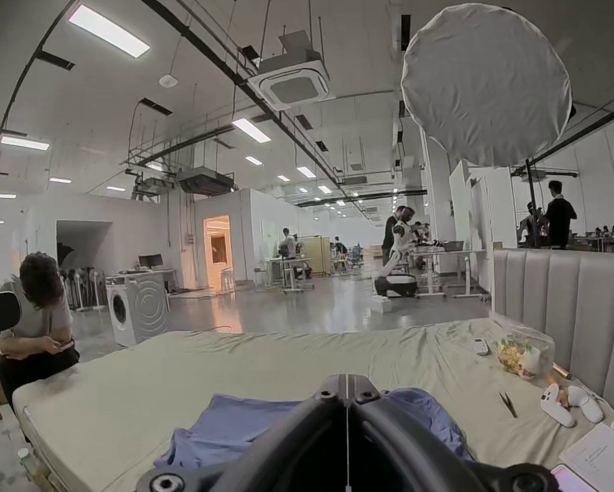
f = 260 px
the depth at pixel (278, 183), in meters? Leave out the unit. 8.30
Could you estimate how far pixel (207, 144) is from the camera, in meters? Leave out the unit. 7.65
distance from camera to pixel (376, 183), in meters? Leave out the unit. 7.77
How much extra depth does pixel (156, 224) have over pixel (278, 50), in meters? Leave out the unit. 2.94
